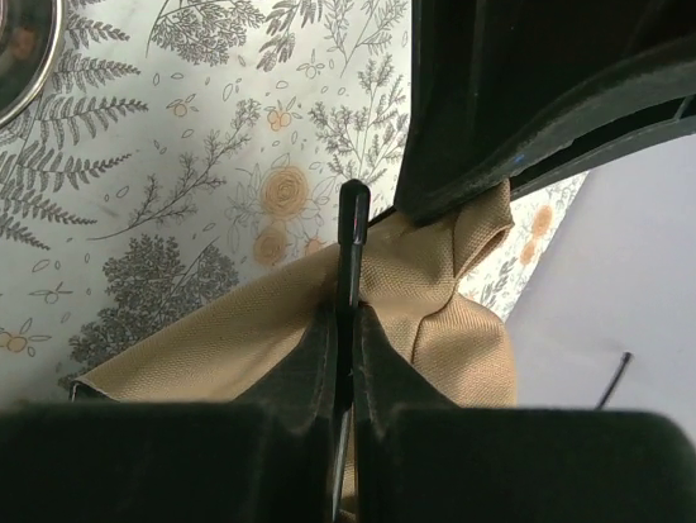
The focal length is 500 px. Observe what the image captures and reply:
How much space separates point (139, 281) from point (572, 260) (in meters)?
0.495

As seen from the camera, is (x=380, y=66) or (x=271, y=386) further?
(x=380, y=66)

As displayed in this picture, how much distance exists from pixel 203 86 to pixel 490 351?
23.4 centimetres

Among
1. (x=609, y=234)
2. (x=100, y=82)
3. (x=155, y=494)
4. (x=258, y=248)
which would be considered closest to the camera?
(x=155, y=494)

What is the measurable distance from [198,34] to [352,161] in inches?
5.70

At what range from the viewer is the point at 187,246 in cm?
32.6

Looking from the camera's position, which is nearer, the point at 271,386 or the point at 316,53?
the point at 271,386

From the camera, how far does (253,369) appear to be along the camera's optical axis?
5.79 inches

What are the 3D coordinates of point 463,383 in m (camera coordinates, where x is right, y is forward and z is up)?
(0.036, 0.153, -0.037)

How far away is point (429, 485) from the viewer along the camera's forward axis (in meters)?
0.031

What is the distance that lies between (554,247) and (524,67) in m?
0.557

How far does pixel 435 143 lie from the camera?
0.134 meters

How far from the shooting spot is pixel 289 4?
31.1cm

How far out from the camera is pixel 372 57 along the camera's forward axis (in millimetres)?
363

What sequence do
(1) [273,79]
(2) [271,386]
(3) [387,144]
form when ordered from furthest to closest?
(3) [387,144]
(1) [273,79]
(2) [271,386]

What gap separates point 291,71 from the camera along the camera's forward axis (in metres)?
0.328

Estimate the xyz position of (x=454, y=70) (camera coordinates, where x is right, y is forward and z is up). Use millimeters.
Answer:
(27, 125, 49)

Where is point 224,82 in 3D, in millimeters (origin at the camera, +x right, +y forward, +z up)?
(-76, 304, 110)

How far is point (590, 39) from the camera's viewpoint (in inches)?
3.57

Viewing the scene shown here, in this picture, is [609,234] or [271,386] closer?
[271,386]

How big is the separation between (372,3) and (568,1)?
28.8cm

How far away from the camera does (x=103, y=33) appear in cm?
25.6

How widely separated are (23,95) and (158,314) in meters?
0.159
